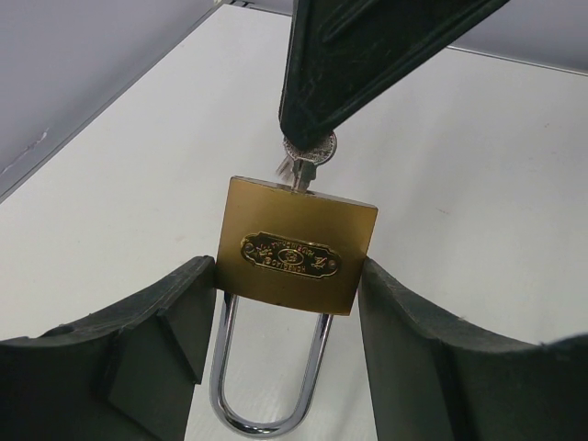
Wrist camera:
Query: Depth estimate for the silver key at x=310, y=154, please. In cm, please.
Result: Roughly 13.3 centimeters.
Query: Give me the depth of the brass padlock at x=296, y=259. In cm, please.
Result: Roughly 13.3 centimeters.
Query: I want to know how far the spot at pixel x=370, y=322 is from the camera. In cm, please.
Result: Roughly 12.4 centimeters.
